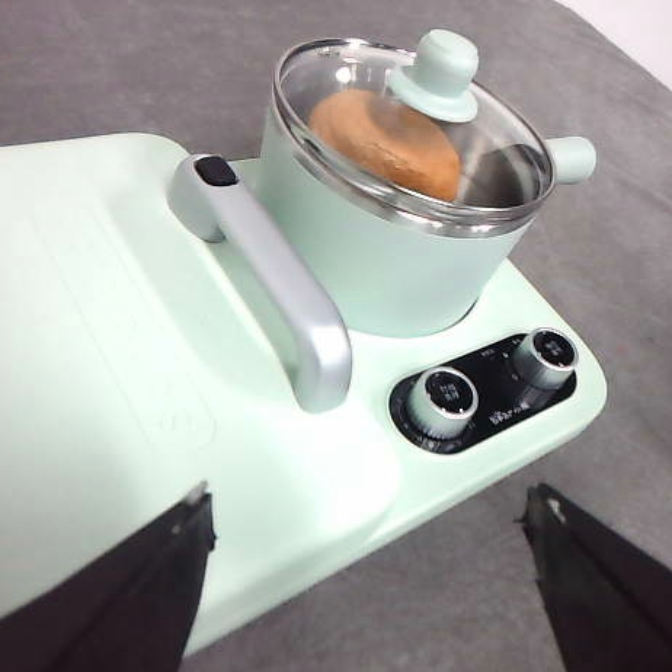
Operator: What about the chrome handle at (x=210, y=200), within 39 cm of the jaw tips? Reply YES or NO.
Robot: YES.
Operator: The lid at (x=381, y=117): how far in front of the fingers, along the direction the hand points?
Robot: 0.274 m.
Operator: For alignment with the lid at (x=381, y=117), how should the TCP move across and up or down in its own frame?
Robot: Right: 0.004 m, up: 0.064 m.
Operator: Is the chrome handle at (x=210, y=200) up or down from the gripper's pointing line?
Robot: Up.
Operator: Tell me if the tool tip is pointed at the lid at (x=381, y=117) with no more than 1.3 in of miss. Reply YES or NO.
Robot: NO.
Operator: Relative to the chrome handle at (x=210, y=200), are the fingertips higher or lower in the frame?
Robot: Lower.
